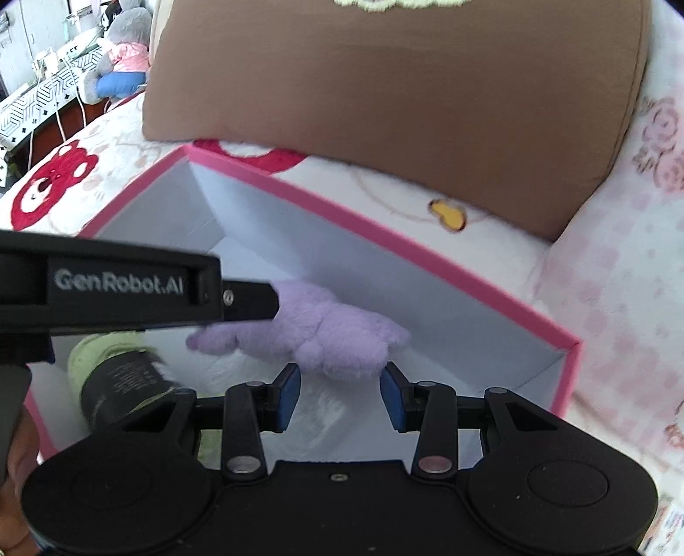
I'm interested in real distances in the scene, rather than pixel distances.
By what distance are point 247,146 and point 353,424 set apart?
0.347m

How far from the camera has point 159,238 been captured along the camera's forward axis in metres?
0.239

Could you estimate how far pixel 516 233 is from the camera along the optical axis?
0.275 metres

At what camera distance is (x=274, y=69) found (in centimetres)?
28.3

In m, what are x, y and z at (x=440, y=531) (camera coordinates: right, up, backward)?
(0.016, -0.040, -0.038)

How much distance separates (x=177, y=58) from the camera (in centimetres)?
33.5

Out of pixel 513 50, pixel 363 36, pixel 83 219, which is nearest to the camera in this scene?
pixel 513 50

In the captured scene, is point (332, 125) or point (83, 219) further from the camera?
point (83, 219)

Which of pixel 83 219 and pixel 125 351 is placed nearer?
pixel 125 351

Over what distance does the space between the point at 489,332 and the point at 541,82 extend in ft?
0.604

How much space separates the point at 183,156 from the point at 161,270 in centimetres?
19.4

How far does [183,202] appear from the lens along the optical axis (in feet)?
0.797

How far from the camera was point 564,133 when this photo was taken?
0.604 feet

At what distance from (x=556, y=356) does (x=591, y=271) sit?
0.098 m

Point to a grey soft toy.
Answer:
(120, 53)

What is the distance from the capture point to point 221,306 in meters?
0.086

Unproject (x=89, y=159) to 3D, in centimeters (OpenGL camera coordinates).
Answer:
(-45.4, 22.4, -42.8)

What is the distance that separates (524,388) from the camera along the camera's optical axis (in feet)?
0.499
